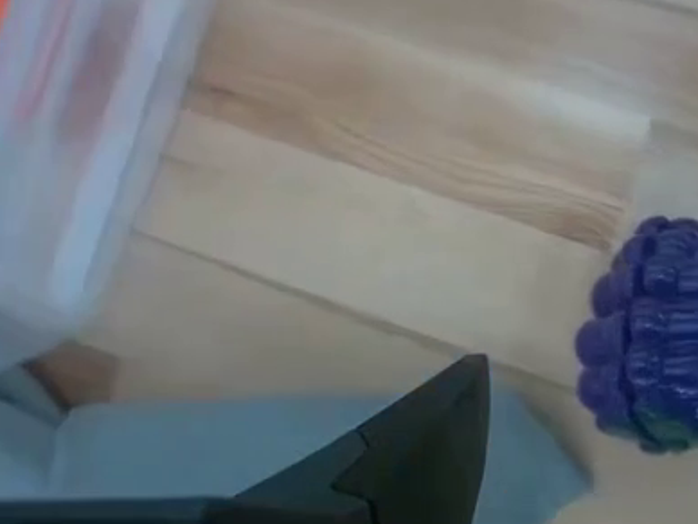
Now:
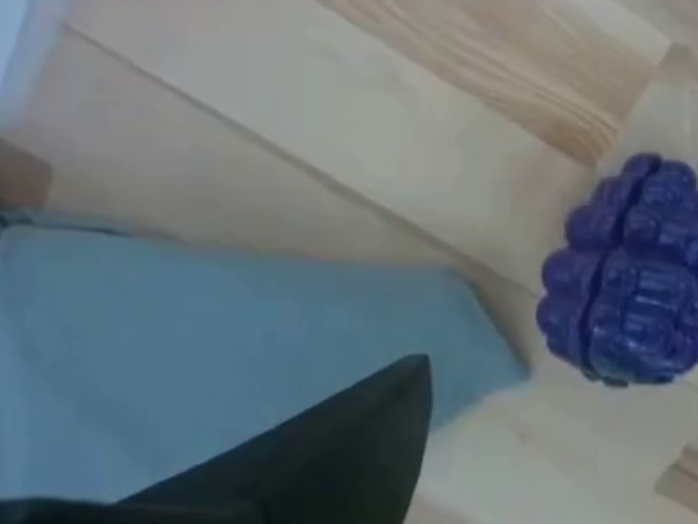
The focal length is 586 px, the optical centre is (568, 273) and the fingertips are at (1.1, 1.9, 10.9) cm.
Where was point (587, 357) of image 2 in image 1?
[635, 415]
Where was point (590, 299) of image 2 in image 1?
[624, 352]
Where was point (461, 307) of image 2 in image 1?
[509, 420]
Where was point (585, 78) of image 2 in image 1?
[580, 169]
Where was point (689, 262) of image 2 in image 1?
out of view
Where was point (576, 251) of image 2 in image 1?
[603, 317]
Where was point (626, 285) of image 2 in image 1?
[656, 330]
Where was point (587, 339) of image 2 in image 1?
[630, 393]
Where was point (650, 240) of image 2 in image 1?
[671, 284]
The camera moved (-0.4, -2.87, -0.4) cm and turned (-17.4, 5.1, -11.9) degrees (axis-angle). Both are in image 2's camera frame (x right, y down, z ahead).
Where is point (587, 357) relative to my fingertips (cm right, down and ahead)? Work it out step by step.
Match in image 1: (635, 415)
Lens distortion: small
With the camera's turn undone = (635, 415) rotated by (17.4, -5.1, 11.9) degrees = (570, 240)
Disparity in y = 240 - 357 = -117 px
Pixels from centre = 240 - 273 = -33 px
Depth = (focal length * move down - pixels from centre * move ahead) / disparity = (586 * (-2.87) - (-33) * (-0.4)) / (-117) = (-1681.82 - 13.2) / (-117) = -1695.02 / (-117) = 14.5 cm
Right of the camera = (x - centre x) * depth / focal length = (587 - 568) * 14.5 / 586 = 0.5 cm
Down from the camera = (y - centre y) * depth / focal length = (357 - 273) * 14.5 / 586 = 2.1 cm
From the fingertips = (right, down, depth) - fingertips = (0.5, 2.1, 14.5) - (1.1, 1.9, 10.9) = (-0.6, 0.2, 3.6) cm
Between the fingers? no
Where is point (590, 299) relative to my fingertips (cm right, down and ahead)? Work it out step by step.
Match in image 1: (624, 352)
Lens distortion: small
With the camera's turn undone = (624, 352) rotated by (17.4, -5.1, 11.9) degrees = (573, 178)
Disparity in y = 178 - 299 = -121 px
Pixels from centre = 178 - 273 = -95 px
Depth = (focal length * move down - pixels from centre * move ahead) / disparity = (586 * (-2.87) - (-95) * (-0.4)) / (-121) = (-1681.82 - 38) / (-121) = -1719.82 / (-121) = 14.2 cm
Right of the camera = (x - centre x) * depth / focal length = (590 - 568) * 14.2 / 586 = 0.5 cm
Down from the camera = (y - centre y) * depth / focal length = (299 - 273) * 14.2 / 586 = 0.6 cm
From the fingertips = (right, down, depth) - fingertips = (0.5, 0.6, 14.2) - (1.1, 1.9, 10.9) = (-0.6, -1.3, 3.3) cm
Between the fingers? no
